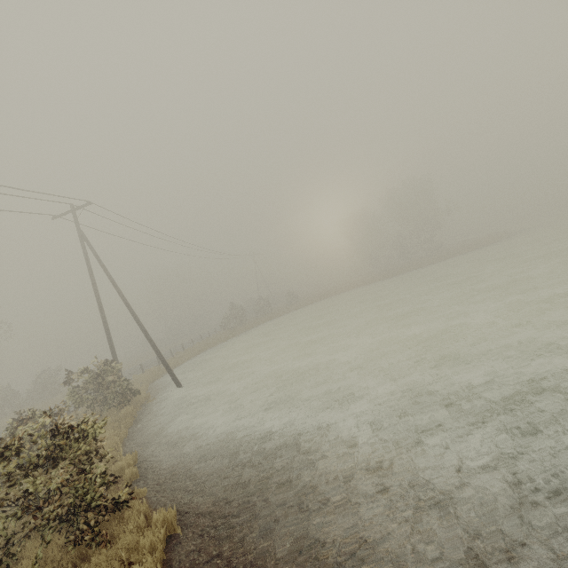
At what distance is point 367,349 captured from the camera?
12.4 metres

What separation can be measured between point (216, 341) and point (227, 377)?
17345 millimetres

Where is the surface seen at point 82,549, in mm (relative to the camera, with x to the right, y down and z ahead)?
(-3438, 4526, 4836)

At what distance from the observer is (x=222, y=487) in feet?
19.0

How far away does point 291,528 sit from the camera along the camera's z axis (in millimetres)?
4258

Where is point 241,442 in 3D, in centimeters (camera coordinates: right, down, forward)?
(-111, 417, 748)

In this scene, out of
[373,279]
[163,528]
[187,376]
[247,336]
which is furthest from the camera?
[373,279]

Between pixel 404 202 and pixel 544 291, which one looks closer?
pixel 544 291

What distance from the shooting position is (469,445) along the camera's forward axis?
480 centimetres

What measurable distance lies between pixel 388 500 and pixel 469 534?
109 centimetres

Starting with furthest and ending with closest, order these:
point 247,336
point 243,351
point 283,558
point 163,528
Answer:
point 247,336, point 243,351, point 163,528, point 283,558

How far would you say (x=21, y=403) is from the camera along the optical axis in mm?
29141

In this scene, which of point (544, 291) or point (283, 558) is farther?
point (544, 291)

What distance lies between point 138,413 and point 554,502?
15116 mm

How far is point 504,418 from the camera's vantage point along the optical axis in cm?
521

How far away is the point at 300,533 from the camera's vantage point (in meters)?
4.12

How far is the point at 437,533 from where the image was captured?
11.5 ft

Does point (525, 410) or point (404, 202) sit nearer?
point (525, 410)
